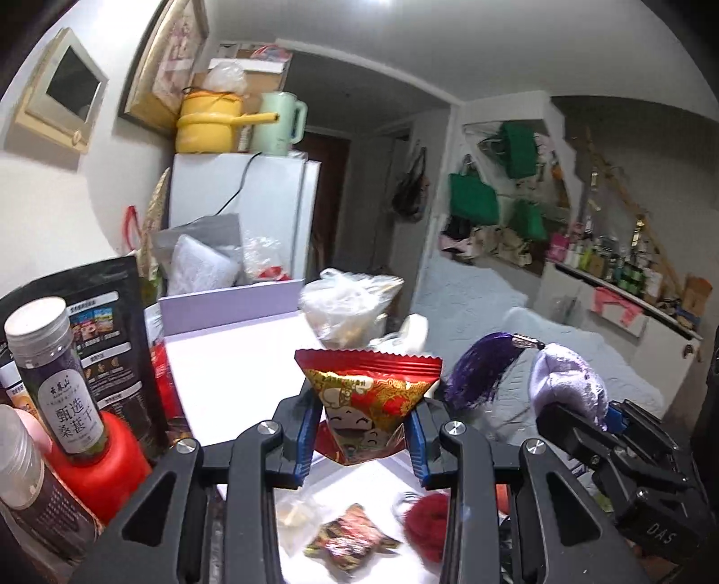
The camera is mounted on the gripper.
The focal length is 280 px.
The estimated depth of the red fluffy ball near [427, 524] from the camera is 0.223 metres.
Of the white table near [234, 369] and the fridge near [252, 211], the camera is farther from the fridge.
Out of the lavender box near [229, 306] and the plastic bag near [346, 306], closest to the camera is the lavender box.
